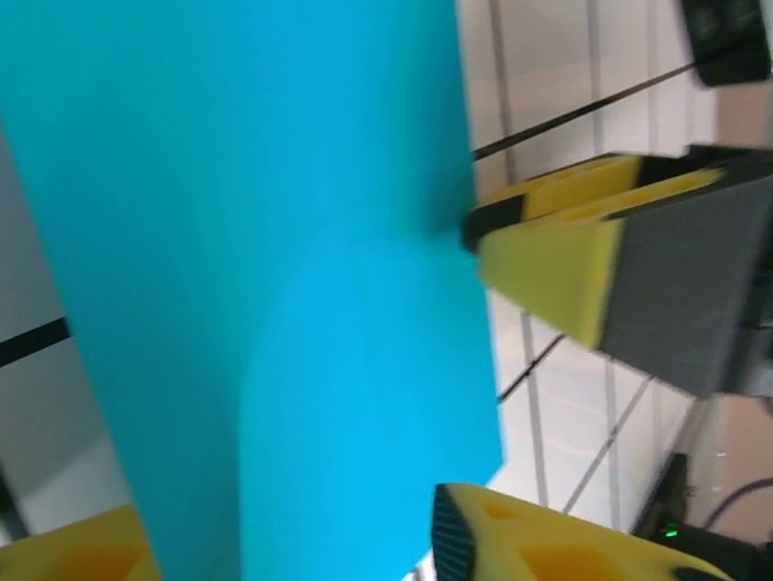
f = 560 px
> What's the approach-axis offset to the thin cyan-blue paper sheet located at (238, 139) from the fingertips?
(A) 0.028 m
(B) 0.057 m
(B) 0.057 m
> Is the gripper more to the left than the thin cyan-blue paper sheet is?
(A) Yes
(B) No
(B) No
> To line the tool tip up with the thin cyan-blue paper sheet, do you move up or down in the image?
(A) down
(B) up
(B) up
